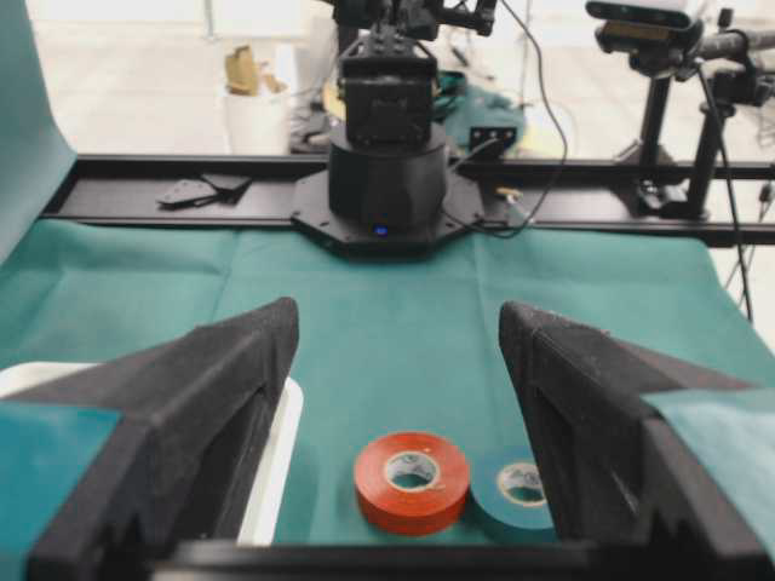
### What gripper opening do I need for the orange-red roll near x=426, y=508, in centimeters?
7.1 cm

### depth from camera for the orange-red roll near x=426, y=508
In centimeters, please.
46.5 cm

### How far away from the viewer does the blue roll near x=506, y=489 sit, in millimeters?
493 mm

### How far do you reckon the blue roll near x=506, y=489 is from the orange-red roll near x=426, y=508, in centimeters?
6.0 cm

